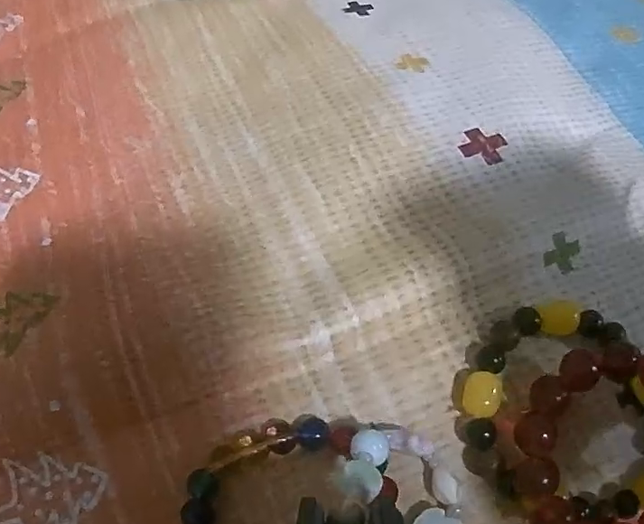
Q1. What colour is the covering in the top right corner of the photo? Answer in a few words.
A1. Light blue

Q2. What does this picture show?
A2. Beaded bracelets or strings of beads in various colours lie on a patterned covering with broad bands of colour.

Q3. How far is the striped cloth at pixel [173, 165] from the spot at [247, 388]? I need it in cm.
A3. About 9.6 cm.

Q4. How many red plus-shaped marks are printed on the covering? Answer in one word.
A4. One

